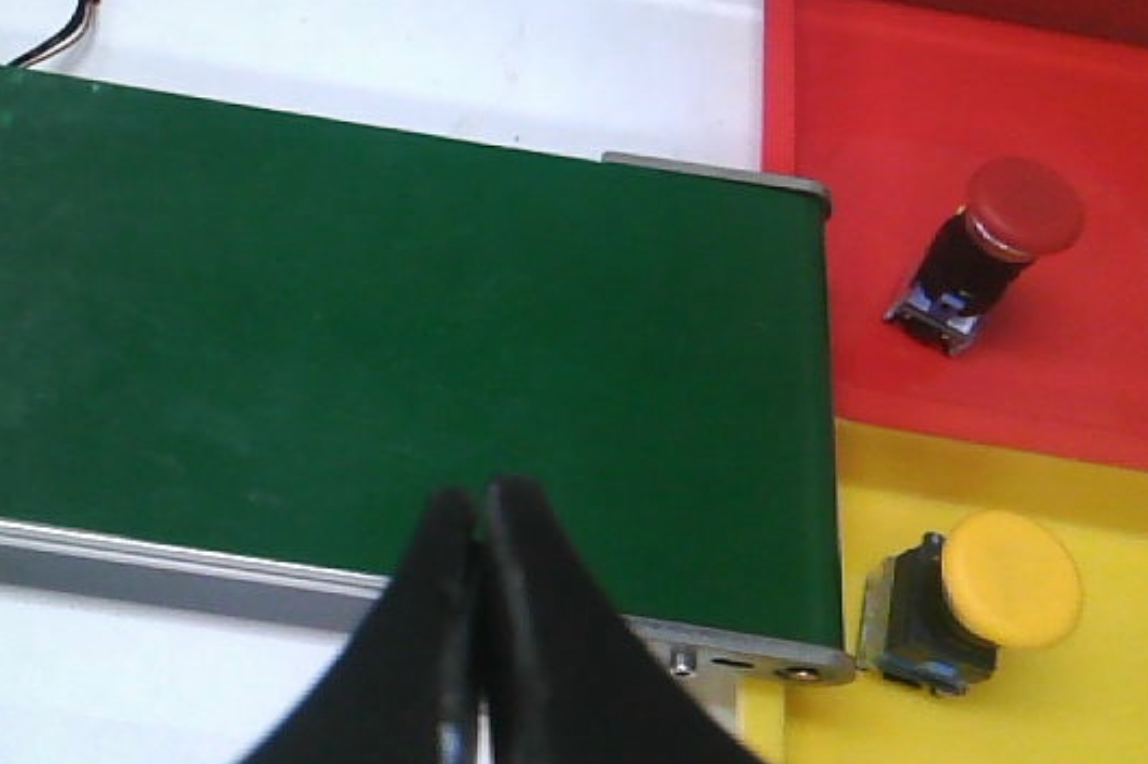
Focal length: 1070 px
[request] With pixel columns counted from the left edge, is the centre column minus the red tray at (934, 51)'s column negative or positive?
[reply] negative
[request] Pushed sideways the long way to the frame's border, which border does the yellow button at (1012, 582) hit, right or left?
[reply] left
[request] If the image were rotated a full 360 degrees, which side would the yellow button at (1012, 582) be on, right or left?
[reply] right
